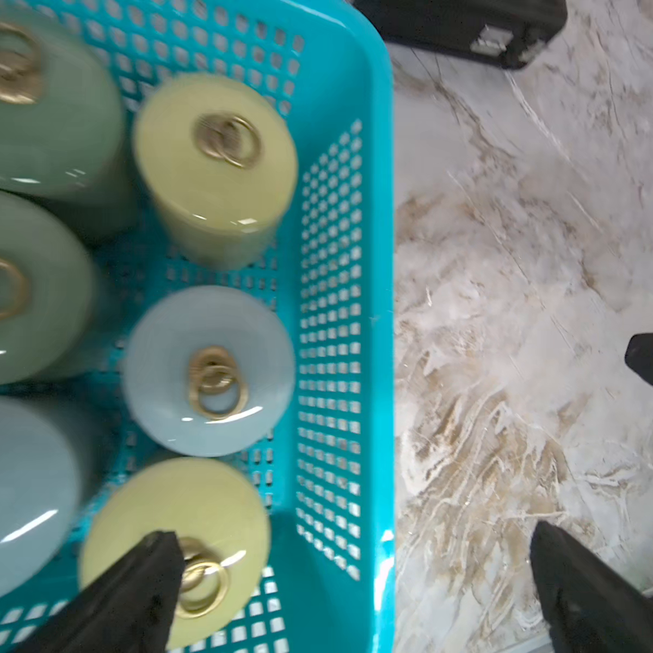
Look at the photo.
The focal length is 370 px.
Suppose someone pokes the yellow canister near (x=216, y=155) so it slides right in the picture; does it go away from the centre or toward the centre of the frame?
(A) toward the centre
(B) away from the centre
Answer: A
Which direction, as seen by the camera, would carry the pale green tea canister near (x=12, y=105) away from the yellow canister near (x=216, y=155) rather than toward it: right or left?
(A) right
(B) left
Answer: B
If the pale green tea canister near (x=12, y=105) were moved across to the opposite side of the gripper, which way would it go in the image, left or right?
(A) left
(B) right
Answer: B
